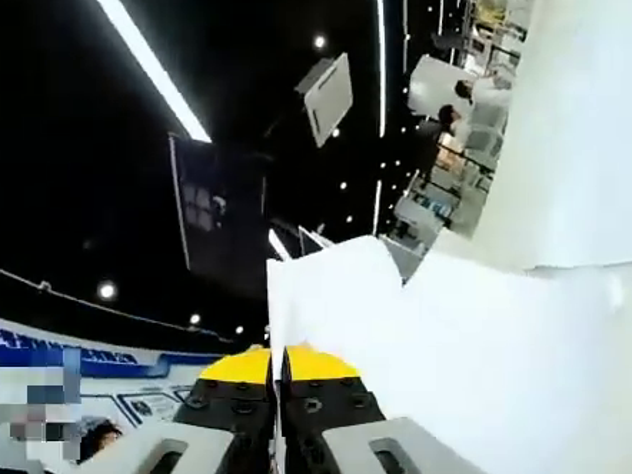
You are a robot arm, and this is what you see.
Pixel 386,6 lies at roughly 3.6 m from the camera.
Pixel 222,349 lies at roughly 4.5 m from the camera.
Pixel 248,227 lies at roughly 0.9 m from the camera.
Pixel 36,334 lies at roughly 1.4 m from the camera.
Pixel 348,12 lies at roughly 3.0 m from the camera.
Pixel 205,190 lies at roughly 0.9 m from the camera.
